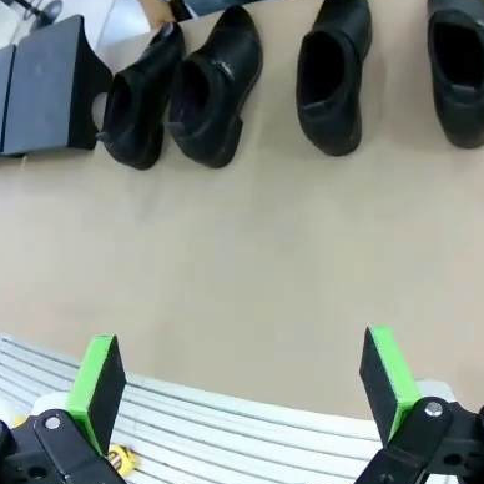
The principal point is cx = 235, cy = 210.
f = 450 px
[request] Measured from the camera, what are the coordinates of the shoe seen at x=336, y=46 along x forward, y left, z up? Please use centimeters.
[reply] (50.7, -12.2, 19.7)
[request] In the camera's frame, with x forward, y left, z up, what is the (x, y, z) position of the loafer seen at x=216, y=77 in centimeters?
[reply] (57.0, 2.3, 17.3)
